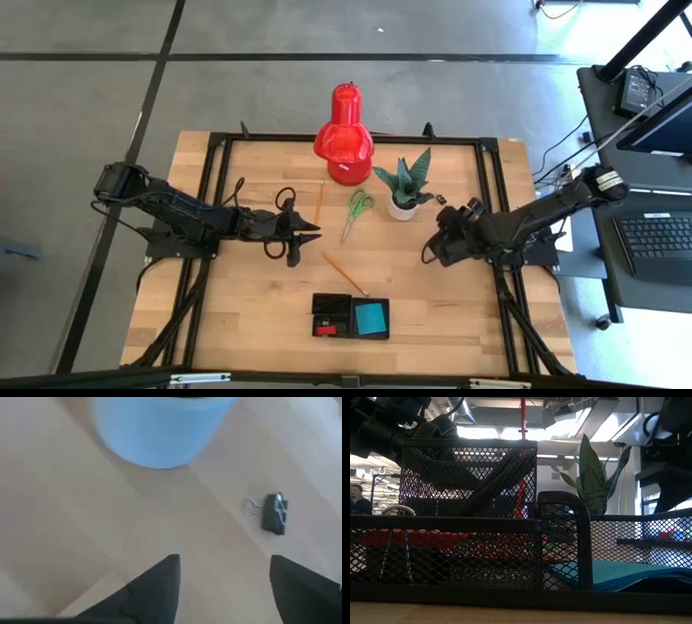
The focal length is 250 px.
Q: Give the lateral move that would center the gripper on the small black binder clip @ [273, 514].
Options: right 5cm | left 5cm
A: right 5cm
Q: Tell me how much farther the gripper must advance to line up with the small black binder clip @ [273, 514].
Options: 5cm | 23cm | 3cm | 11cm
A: 11cm
